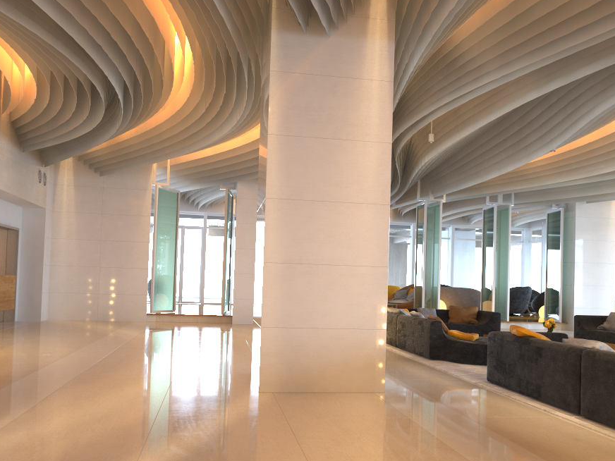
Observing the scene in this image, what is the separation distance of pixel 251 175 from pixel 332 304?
925 centimetres

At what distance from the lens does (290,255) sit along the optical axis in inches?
240

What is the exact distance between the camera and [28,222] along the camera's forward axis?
14.6 m

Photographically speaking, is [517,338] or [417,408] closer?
[417,408]

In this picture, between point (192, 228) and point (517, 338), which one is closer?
point (517, 338)

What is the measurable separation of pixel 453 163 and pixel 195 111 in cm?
658

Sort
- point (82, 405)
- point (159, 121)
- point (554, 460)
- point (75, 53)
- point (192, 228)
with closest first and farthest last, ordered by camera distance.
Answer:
point (554, 460) < point (82, 405) < point (75, 53) < point (159, 121) < point (192, 228)

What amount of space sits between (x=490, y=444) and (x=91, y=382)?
13.2 ft

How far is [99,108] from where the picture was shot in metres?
10.2

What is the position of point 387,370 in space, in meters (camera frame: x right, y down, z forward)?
(1.01, 1.76, 7.76)

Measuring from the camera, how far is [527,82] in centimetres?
792

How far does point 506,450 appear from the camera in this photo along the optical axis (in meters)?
4.03

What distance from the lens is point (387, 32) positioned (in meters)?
6.42

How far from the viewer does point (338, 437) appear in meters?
4.26

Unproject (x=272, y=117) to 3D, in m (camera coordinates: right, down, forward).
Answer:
(-0.34, -1.10, 6.17)

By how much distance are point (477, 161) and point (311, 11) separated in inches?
315

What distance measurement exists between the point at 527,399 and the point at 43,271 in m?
12.0

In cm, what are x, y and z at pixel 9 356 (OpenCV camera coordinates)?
(-384, 163, 812)

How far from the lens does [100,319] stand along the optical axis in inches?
600

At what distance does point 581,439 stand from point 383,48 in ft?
13.4

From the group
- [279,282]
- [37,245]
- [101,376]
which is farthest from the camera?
[37,245]

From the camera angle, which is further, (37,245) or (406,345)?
(37,245)

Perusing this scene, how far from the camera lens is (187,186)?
17357 millimetres
